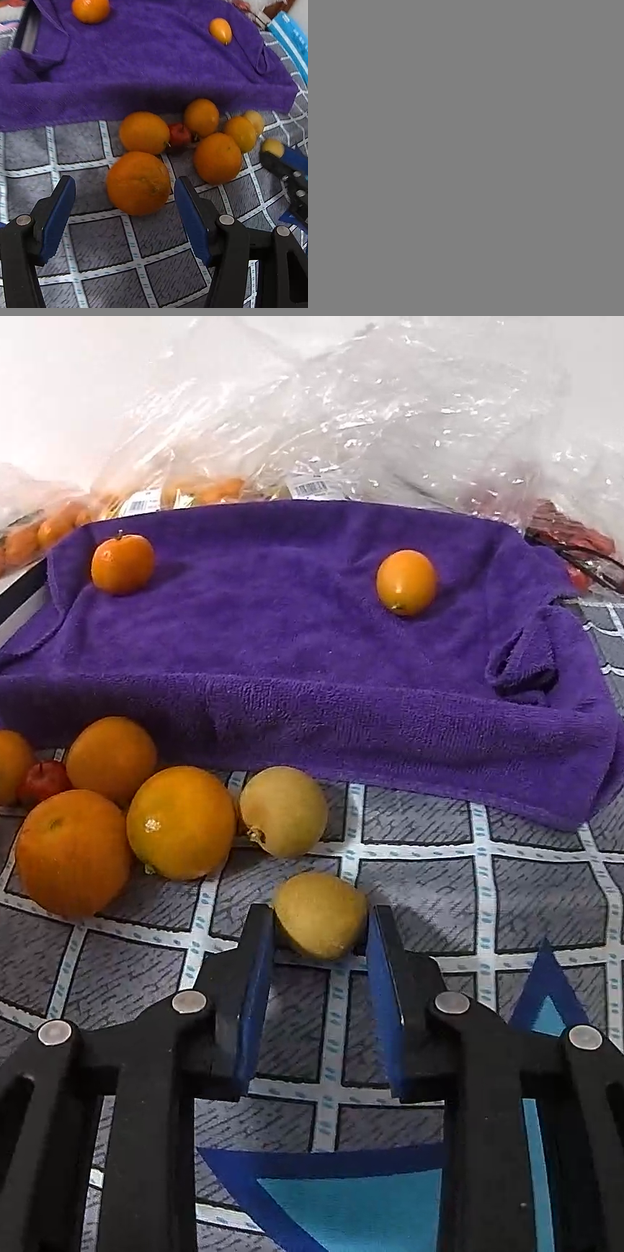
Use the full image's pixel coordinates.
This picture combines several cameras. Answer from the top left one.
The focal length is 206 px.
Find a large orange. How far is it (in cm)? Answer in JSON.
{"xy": [138, 183], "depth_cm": 11.2}
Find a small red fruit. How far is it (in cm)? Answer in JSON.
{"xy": [180, 134], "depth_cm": 15.0}
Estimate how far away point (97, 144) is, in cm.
15.3
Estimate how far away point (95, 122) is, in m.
0.160
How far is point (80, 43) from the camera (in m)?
0.195
